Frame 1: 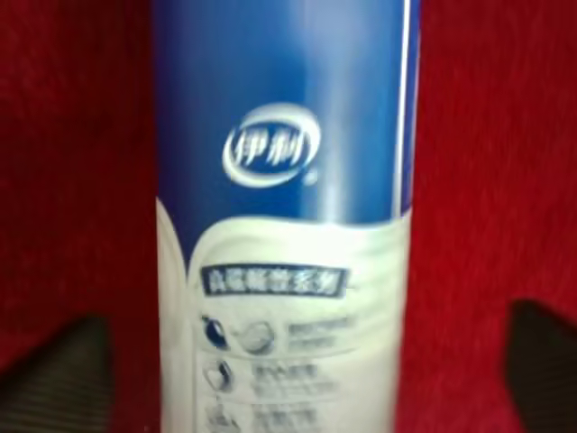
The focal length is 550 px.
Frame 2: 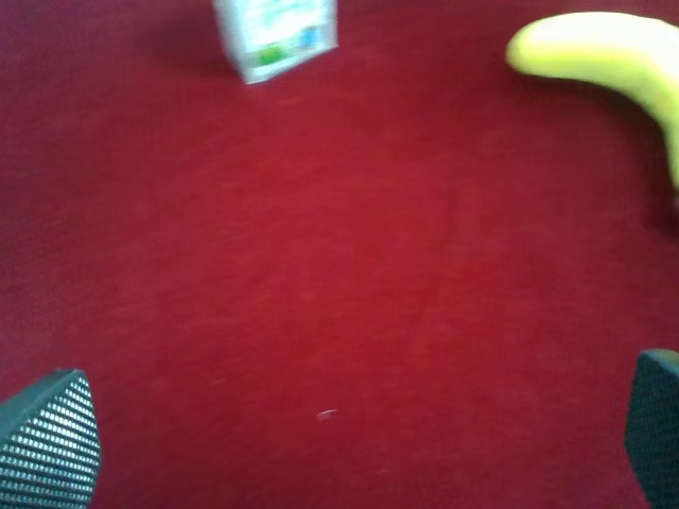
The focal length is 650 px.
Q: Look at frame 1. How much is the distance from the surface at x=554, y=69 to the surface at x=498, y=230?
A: about 4.2 centimeters
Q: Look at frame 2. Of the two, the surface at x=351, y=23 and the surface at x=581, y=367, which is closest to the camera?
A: the surface at x=581, y=367
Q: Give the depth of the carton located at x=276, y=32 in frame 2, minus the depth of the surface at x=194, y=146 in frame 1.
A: 36.4 centimeters
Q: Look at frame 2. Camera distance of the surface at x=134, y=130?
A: about 45.3 centimeters
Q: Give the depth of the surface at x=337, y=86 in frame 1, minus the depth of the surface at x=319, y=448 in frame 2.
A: -27.1 centimeters
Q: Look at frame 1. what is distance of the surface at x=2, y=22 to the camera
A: about 11.5 centimeters
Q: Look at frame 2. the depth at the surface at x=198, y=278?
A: about 40.0 centimeters
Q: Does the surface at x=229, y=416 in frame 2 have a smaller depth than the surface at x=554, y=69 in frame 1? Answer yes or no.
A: no
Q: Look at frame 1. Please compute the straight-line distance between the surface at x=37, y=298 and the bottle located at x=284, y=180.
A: about 8.1 centimeters
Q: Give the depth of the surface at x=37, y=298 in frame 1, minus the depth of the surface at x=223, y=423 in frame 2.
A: -22.7 centimeters
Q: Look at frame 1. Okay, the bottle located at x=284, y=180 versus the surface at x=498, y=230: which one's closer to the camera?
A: the bottle located at x=284, y=180
